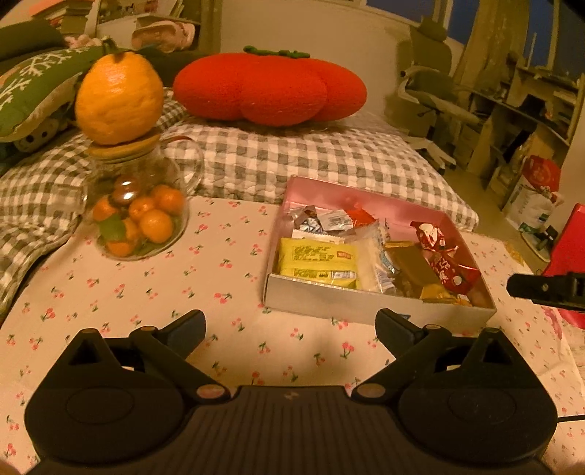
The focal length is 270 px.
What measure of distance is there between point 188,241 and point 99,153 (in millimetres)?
148

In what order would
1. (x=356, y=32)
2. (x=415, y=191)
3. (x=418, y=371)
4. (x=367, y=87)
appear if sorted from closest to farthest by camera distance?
(x=418, y=371), (x=415, y=191), (x=356, y=32), (x=367, y=87)

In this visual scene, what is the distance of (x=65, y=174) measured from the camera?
26.9cm

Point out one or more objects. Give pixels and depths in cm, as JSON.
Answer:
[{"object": "red tomato pillow", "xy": [271, 88], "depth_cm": 34.0}, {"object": "pink box", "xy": [366, 196], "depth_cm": 38.2}, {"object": "checked cushion", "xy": [311, 161], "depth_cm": 39.2}, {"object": "yellow packet", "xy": [316, 261], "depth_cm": 25.0}, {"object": "gold packet", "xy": [413, 269], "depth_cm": 26.9}]

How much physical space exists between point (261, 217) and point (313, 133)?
197 mm

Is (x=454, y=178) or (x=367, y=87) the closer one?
(x=454, y=178)

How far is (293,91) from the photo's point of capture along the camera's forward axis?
13.67 inches

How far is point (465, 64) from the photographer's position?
4.910ft

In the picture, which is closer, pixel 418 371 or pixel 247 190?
pixel 418 371

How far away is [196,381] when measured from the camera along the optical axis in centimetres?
6.4

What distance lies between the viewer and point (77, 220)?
262 millimetres

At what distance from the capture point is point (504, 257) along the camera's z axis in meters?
0.40

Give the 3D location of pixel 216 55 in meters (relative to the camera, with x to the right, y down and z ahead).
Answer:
(-0.128, -0.340, 0.378)

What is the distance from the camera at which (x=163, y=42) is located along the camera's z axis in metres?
0.57

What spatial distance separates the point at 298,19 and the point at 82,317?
2240 millimetres

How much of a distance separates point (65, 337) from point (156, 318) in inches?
3.98

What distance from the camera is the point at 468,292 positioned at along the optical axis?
28.1 centimetres

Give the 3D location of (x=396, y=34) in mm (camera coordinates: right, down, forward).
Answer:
(849, -1706, 1537)
